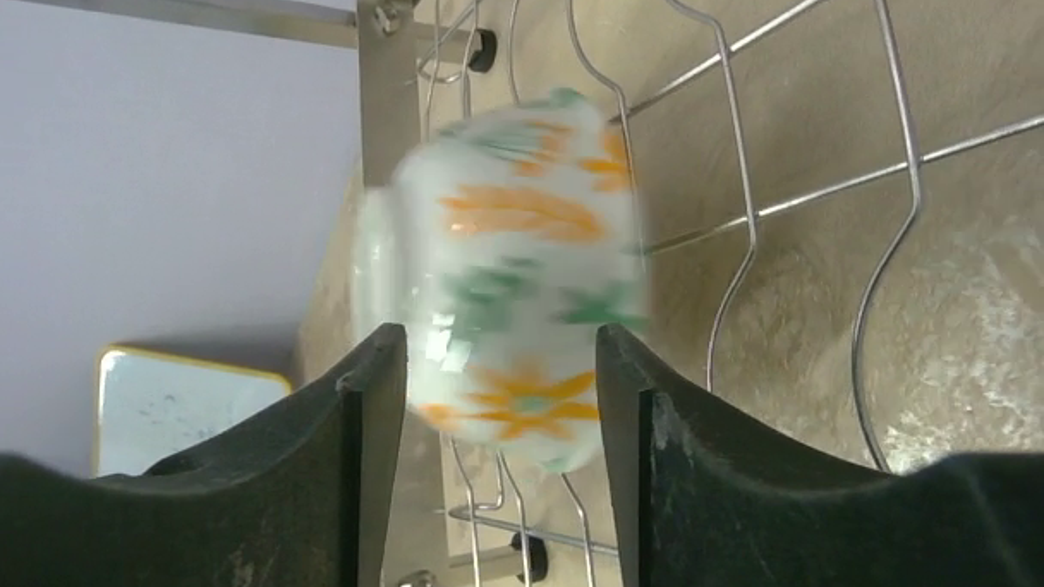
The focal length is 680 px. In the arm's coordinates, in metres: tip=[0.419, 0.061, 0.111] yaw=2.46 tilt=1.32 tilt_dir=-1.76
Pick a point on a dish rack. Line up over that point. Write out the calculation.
Dish rack: at (806, 26)
Where the gripper would land: (529, 340)
Error right in the picture ≈ 0.012 m
Error up in the picture ≈ 0.091 m
Picture right, in the arm's axes = (cos(yaw), sin(yaw)) = (cos(2.46), sin(2.46)) = (-0.777, 0.630)
Picture up, in the arm's axes = (-sin(yaw), cos(yaw)) = (-0.630, -0.777)
Move = error right × picture right + error up × picture up = 0.012 × (-0.777, 0.630) + 0.091 × (-0.630, -0.777) = (-0.067, -0.063) m
New position = tip + move = (0.419, 0.061) + (-0.067, -0.063) = (0.352, -0.002) m
Distance to move = √((-0.067)² + (-0.063)²) = 0.092 m
Lined up to begin with (within 0.02 m)? 0.092 ≥ 0.02, so no
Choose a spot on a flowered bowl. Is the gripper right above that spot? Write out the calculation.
Flowered bowl: at (497, 246)
Where the gripper would land: (529, 340)
Error right in the picture ≈ -0.002 m
Error up in the picture ≈ 0.022 m
Picture right, in the arm's axes = (cos(yaw), sin(yaw)) = (cos(2.46), sin(2.46)) = (-0.777, 0.630)
Picture up, in the arm's axes = (-sin(yaw), cos(yaw)) = (-0.630, -0.777)
Move = error right × picture right + error up × picture up = -0.002 × (-0.777, 0.630) + 0.022 × (-0.630, -0.777) = (-0.012, -0.018) m
New position = tip + move = (0.419, 0.061) + (-0.012, -0.018) = (0.407, 0.043) m
Distance to move = √((-0.012)² + (-0.018)²) = 0.022 m
Lined up (within 0.02 m)? 0.022 ≥ 0.02, so no
